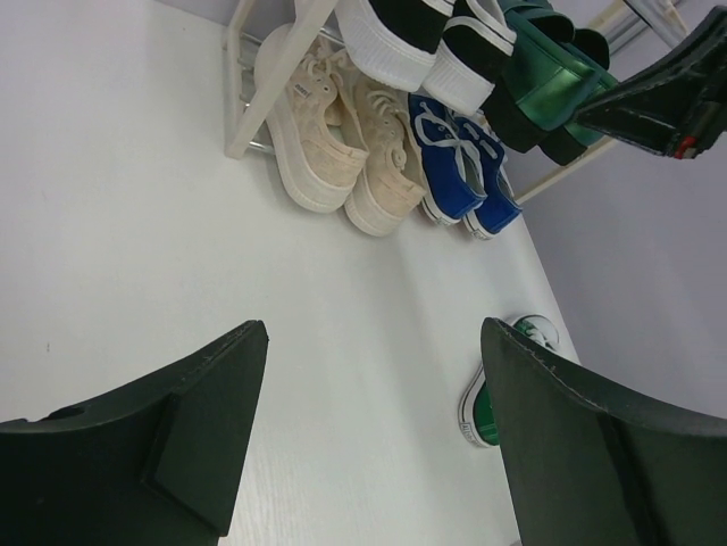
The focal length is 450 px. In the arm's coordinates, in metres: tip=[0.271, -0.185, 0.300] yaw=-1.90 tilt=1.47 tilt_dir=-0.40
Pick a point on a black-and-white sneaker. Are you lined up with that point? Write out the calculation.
Black-and-white sneaker: at (478, 40)
Going straight down, the gripper lands at: (163, 459)
Error right in the image ≈ 0.116 m
Error up in the image ≈ 0.310 m
Image right, in the arm's axes = (cos(yaw), sin(yaw)) = (cos(-1.90), sin(-1.90)) = (-0.323, -0.946)
Image up, in the arm's axes = (-sin(yaw), cos(yaw)) = (0.946, -0.323)
Move = error right × image right + error up × image up = 0.116 × (-0.323, -0.946) + 0.310 × (0.946, -0.323) = (0.256, -0.210) m
New position = tip + move = (0.271, -0.185) + (0.256, -0.210) = (0.527, -0.395) m
Distance to move = √(0.256² + (-0.210)²) = 0.331 m
Lined up (within 0.02 m)? 0.331 ≥ 0.02, so no
